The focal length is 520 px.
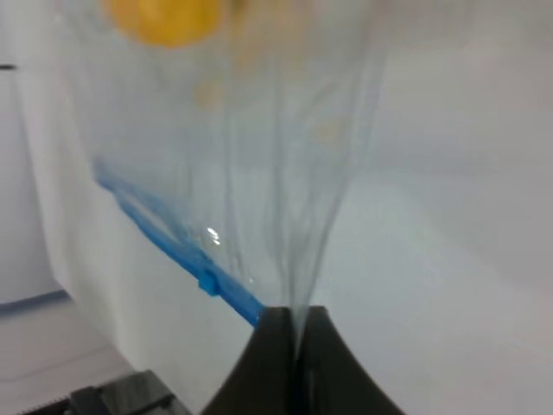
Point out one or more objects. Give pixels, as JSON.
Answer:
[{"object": "strip", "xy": [172, 247]}]

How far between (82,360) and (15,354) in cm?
12.8

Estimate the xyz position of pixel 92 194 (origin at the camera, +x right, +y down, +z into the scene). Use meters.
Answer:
(-0.194, -0.018, 0.558)

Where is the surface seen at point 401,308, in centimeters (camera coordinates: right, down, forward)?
(5.1, 3.9, 21.1)

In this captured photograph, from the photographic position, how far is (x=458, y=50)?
0.554 feet

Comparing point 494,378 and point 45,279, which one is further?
point 45,279

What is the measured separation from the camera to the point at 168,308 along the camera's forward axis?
1.419ft

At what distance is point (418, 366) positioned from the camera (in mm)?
210

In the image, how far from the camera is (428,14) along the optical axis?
176 mm

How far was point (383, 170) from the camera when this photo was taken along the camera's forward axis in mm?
204

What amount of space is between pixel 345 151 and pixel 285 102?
0.047 metres

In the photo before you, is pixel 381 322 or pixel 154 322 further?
pixel 154 322

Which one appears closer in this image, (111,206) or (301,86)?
(301,86)

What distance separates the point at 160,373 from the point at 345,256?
1.019 ft

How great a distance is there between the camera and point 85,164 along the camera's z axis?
561 mm

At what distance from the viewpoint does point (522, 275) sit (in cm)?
16.5

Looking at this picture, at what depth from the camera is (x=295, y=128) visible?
0.256 m

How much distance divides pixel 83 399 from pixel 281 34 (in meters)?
0.571
